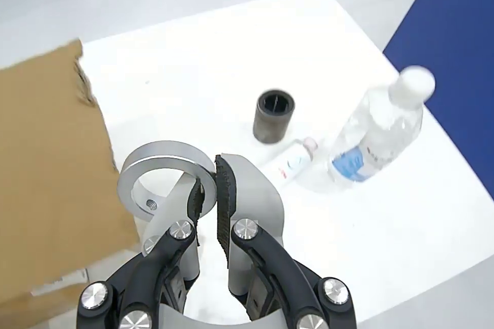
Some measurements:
In terms of distance to the camera, between the dark metal cylinder at (275, 106) and the box at (20, 203) the larger belongs to the dark metal cylinder.
The width across the dark metal cylinder at (275, 106) works out to 4.7 centimetres.
The white cap at (413, 87) sits 20.6 centimetres from the camera.
Straight-line distance, the box at (20, 203) to the white cap at (413, 87): 34.3 centimetres.
The breadth of the bottle at (386, 121) is about 6.5 centimetres.
The distance from the camera to the bottle at (386, 121) is 23.8 centimetres.
